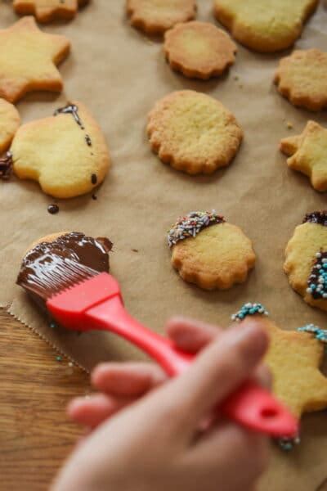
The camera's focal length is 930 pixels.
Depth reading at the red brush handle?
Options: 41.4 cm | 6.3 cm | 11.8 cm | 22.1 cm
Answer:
41.4 cm
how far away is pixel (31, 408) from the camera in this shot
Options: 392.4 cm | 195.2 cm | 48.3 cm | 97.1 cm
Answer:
48.3 cm
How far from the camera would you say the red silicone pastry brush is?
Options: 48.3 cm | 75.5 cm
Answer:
48.3 cm
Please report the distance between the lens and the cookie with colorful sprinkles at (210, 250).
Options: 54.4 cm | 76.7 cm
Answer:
54.4 cm
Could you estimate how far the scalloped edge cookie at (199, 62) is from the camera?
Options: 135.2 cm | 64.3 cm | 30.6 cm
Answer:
64.3 cm
